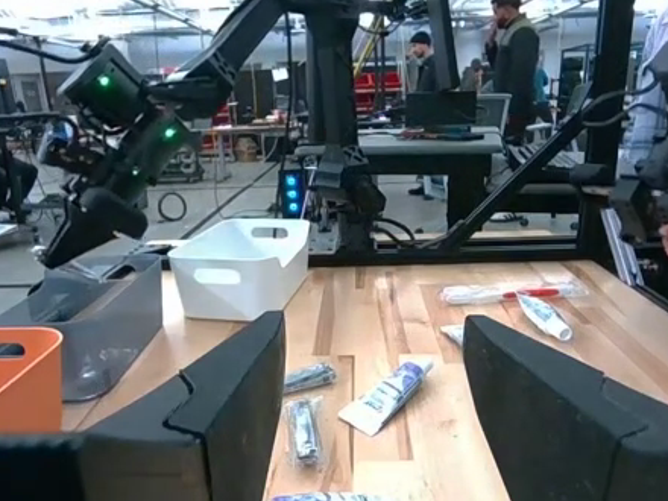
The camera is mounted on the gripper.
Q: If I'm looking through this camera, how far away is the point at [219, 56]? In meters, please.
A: Somewhere near 0.537 m.
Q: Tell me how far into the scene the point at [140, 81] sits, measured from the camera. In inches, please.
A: Estimated at 19.6 in.
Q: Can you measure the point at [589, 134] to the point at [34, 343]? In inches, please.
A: It comes to 28.8 in.
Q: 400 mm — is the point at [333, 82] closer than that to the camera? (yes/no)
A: No
